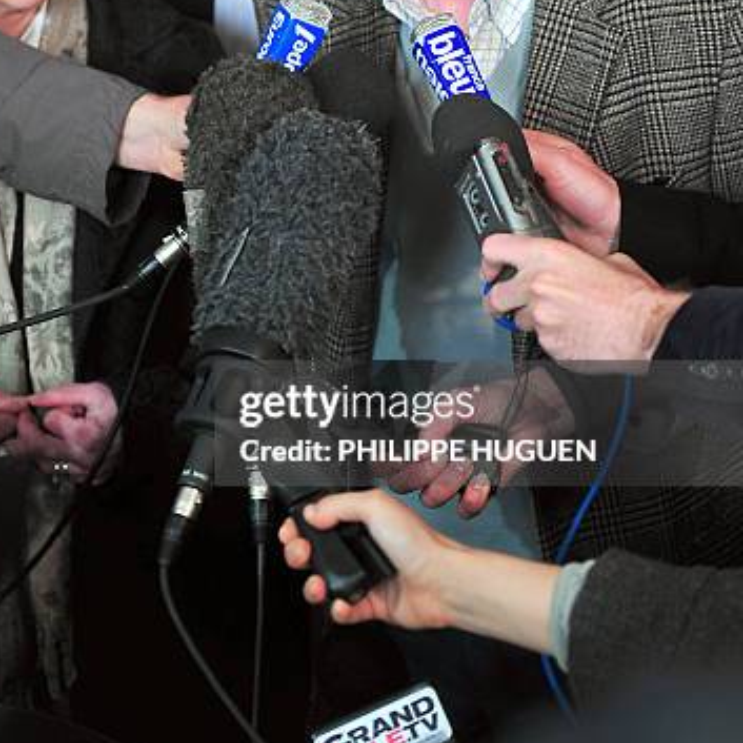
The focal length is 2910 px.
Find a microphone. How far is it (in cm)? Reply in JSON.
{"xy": [278, 297], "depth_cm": 207.1}
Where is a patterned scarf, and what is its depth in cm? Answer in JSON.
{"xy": [22, 358], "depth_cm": 274.8}
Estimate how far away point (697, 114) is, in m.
2.60
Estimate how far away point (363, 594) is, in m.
2.03
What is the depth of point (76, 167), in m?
2.58
